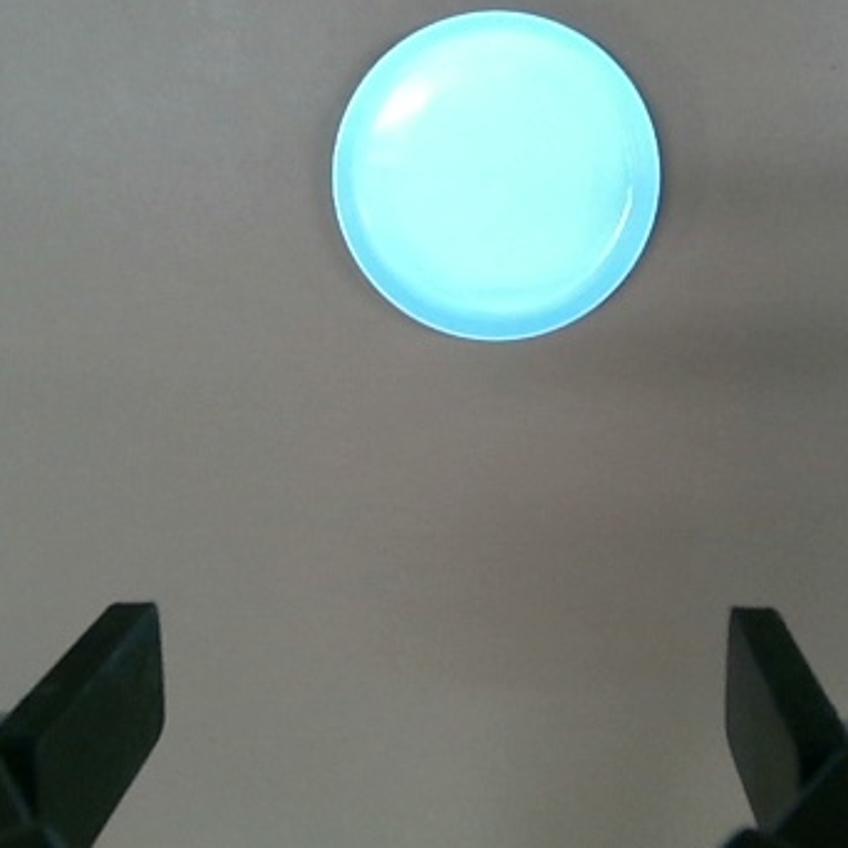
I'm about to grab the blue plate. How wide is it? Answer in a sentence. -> That'd be about 18.6 cm.
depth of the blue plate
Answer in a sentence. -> The camera is 55.6 cm from the blue plate.
